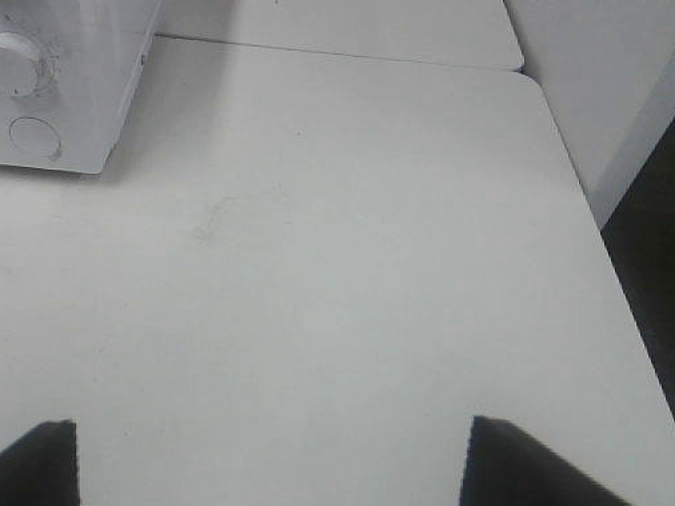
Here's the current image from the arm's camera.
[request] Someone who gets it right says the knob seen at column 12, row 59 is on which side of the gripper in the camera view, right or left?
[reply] Left
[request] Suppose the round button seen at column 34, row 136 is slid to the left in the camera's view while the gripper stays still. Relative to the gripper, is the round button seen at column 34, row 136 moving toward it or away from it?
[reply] Away from it
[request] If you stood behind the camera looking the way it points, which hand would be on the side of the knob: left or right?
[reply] Left
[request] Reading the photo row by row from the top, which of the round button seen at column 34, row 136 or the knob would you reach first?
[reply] The knob
